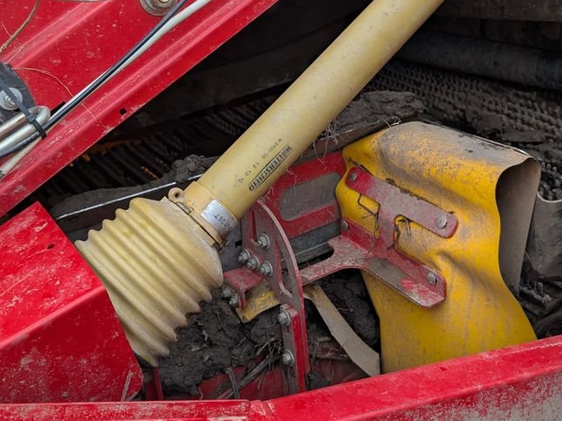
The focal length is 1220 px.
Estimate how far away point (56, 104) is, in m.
1.676
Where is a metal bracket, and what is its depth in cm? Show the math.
Location: (282, 280)
Edge pixels: (255, 203), (305, 389)
Span in pixels = sqrt((305 - 255)^2 + (389 - 203)^2) = 193 px
Real span ≈ 29.7 cm
Depth = focal length * real span / span in pixels = 1220 * 29.7 / 193 = 187.7 cm
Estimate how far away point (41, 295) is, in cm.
150.7
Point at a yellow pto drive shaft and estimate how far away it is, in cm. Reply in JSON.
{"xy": [211, 207], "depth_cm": 170.4}
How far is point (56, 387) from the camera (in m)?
1.509
